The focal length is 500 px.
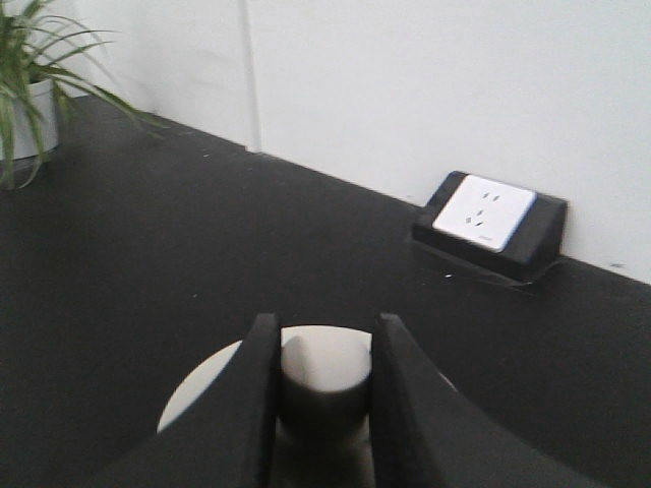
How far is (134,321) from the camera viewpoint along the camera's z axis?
0.49 meters

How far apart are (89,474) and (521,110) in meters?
0.53

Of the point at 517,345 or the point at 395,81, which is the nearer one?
the point at 517,345

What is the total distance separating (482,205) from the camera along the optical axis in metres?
0.58

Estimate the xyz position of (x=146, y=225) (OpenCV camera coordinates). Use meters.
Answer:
(-0.240, -0.004, 0.685)

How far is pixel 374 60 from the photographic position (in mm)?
689

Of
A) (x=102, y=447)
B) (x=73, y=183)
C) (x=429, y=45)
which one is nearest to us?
(x=102, y=447)

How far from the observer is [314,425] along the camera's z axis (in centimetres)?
11.1

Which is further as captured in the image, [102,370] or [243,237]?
[243,237]

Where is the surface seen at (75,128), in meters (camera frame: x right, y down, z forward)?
(-0.539, -0.216, 1.099)

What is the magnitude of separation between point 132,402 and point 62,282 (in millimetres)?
227

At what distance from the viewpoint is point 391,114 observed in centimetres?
70.0

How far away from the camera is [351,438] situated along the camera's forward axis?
115mm

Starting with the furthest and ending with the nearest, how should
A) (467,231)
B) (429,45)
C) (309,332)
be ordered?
1. (429,45)
2. (467,231)
3. (309,332)

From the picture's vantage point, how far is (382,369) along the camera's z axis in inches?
4.00

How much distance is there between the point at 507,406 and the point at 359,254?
25.5cm

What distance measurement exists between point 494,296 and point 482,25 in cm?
29.9

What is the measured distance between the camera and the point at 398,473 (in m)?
0.08

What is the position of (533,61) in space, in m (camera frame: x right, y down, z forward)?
(0.222, -0.177, 0.536)

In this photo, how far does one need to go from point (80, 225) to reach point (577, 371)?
2.024ft

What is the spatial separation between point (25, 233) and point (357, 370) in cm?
69.0

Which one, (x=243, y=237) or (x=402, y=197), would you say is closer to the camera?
(x=243, y=237)

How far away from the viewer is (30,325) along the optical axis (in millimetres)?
495
